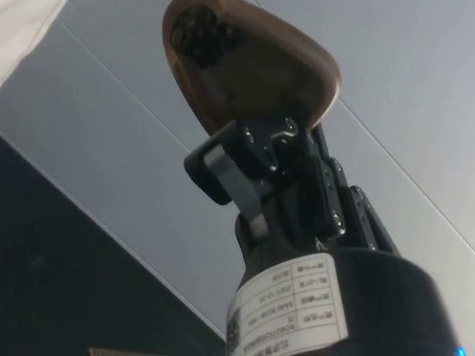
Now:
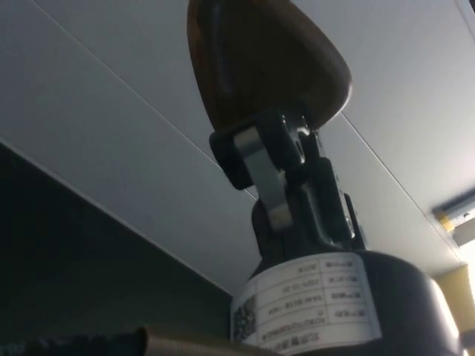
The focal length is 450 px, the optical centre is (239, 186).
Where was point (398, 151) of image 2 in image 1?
out of view
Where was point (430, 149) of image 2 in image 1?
out of view
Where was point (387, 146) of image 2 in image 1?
out of view
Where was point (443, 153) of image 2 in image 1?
out of view
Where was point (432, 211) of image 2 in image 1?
out of view
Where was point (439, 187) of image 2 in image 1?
out of view
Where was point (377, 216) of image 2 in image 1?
out of view
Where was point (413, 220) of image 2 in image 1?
out of view
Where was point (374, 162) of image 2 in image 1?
out of view
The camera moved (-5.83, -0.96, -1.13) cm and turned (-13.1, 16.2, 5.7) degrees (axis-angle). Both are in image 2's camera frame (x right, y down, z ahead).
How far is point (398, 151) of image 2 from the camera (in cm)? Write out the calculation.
Same point in image 1: out of view, so can't triangulate
Depth ~ 76.4 cm
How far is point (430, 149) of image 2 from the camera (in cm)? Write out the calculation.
Same point in image 1: out of view, so can't triangulate
Depth ~ 76.9 cm
